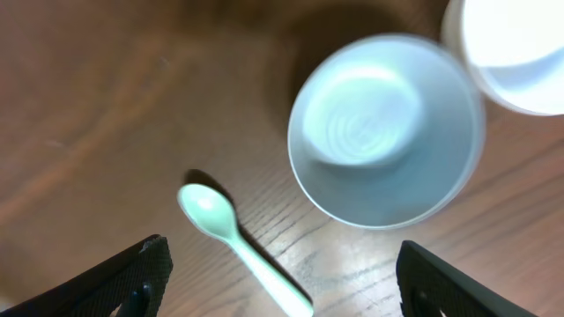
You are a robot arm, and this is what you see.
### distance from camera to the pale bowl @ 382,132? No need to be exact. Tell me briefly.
The pale bowl @ 382,132 lies at roughly 22 cm from the camera.

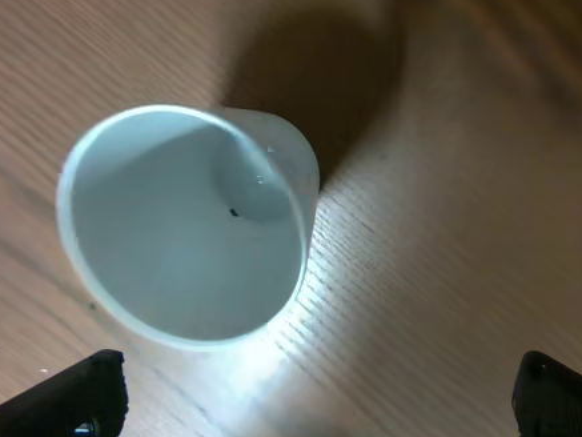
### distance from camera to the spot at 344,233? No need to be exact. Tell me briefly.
The spot at 344,233 lies at roughly 21 cm from the camera.

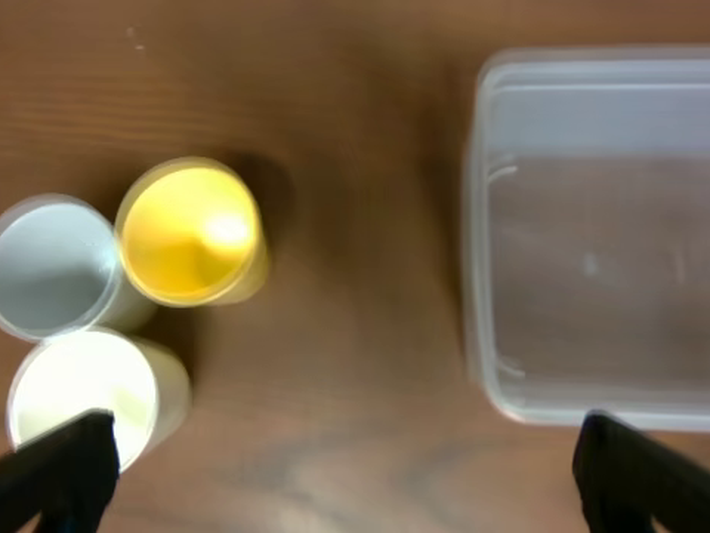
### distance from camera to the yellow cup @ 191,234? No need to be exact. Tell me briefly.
The yellow cup @ 191,234 lies at roughly 32 cm from the camera.

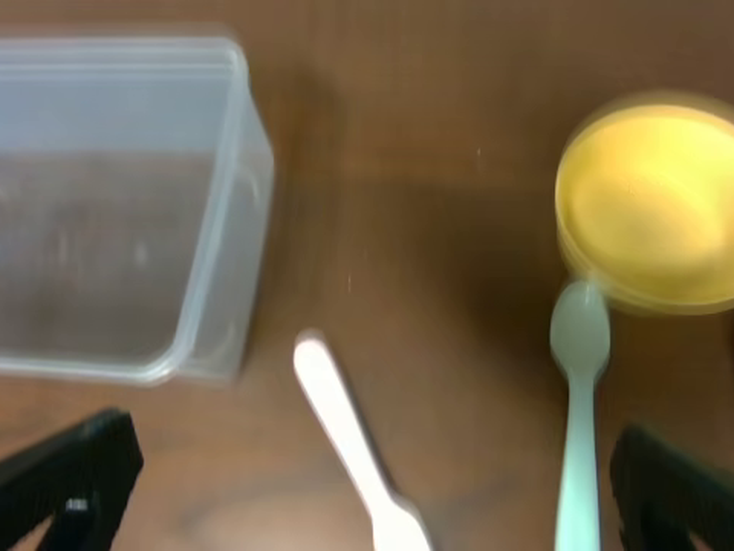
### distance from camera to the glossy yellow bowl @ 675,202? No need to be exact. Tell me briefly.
The glossy yellow bowl @ 675,202 lies at roughly 31 cm from the camera.

